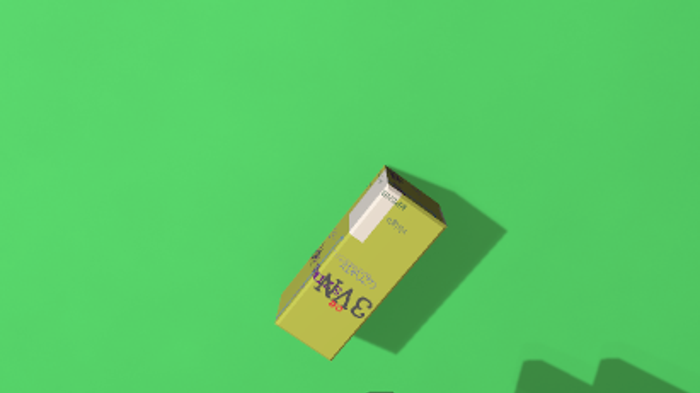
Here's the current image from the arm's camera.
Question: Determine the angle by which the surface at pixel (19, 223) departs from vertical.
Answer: 90°

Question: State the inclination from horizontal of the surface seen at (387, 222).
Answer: 0°

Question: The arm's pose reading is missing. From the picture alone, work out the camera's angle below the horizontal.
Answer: 71°

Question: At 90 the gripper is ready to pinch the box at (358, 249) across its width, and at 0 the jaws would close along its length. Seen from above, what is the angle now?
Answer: 53°

